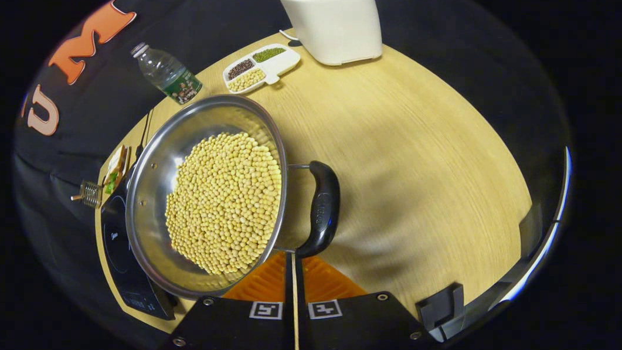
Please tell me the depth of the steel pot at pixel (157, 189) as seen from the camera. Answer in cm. Maybe 20 centimetres.
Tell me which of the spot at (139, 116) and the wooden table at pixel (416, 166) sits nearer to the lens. The wooden table at pixel (416, 166), I think.
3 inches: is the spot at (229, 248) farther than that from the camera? Yes.
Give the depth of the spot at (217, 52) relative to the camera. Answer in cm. It's about 40 centimetres away.
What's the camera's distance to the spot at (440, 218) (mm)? Looks like 140 millimetres.
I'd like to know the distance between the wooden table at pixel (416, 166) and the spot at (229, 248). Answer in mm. Approximately 205 millimetres.
